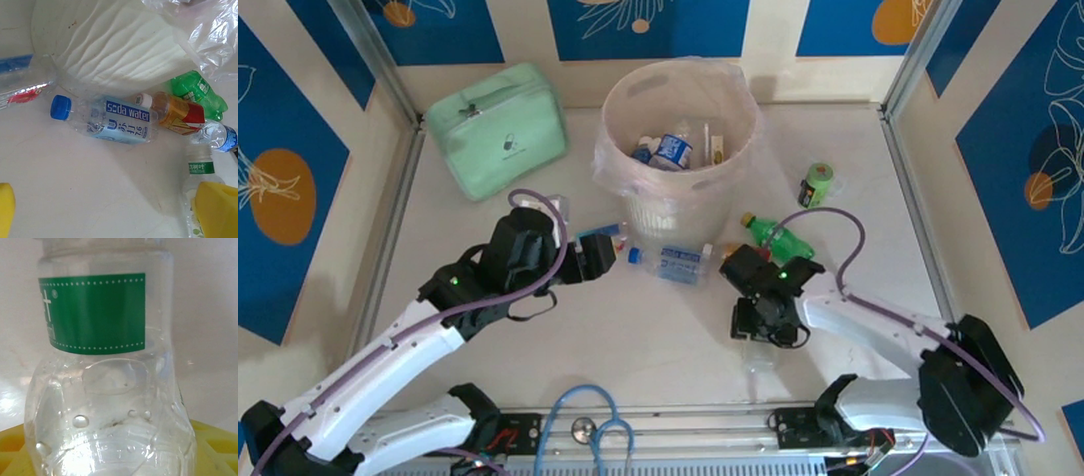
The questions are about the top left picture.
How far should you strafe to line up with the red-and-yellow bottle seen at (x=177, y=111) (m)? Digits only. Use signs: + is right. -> 0.124
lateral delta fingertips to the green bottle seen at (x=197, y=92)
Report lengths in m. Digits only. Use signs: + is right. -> 0.178
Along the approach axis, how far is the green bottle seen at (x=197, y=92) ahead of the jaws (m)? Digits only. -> 0.324
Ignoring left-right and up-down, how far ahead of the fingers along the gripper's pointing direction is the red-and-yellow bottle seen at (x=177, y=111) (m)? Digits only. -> 0.263
